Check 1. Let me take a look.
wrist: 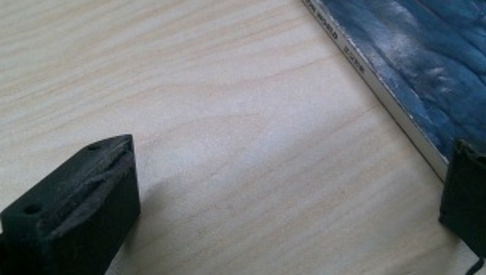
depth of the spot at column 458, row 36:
0.12m
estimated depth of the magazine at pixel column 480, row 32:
0.12m
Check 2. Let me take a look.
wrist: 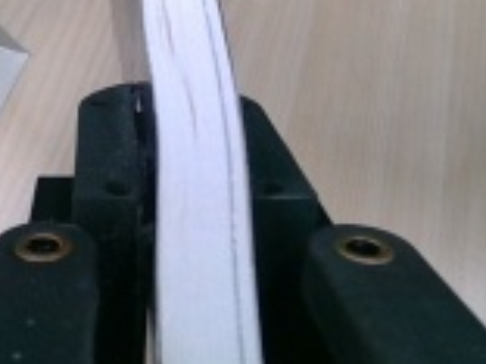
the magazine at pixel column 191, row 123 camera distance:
0.07m
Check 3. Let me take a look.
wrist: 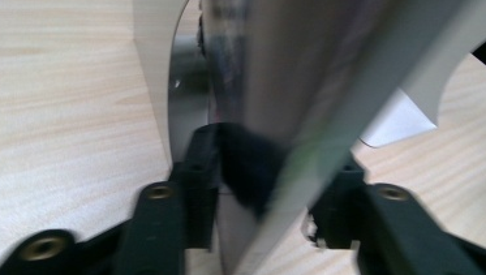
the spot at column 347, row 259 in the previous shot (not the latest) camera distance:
0.08m
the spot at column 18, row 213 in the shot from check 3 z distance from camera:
0.13m
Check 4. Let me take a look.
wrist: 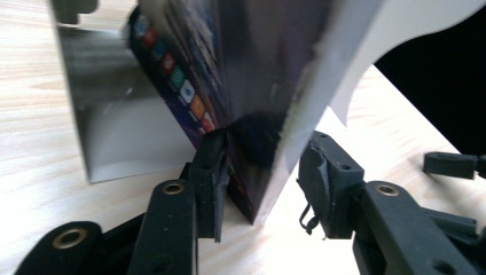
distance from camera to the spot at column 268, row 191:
0.11m
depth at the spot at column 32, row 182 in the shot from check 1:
0.11m
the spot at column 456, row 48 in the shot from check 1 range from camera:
0.12m
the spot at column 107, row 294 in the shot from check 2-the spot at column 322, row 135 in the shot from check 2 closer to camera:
the spot at column 107, row 294 in the shot from check 2
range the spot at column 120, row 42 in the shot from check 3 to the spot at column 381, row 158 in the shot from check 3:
0.21m
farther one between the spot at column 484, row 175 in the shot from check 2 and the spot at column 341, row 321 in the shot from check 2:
the spot at column 484, row 175 in the shot from check 2
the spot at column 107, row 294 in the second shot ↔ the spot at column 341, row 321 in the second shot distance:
0.03m
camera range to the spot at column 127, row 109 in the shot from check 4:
0.17m
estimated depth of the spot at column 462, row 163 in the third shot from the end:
0.38m
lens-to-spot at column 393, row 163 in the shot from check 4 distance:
0.25m
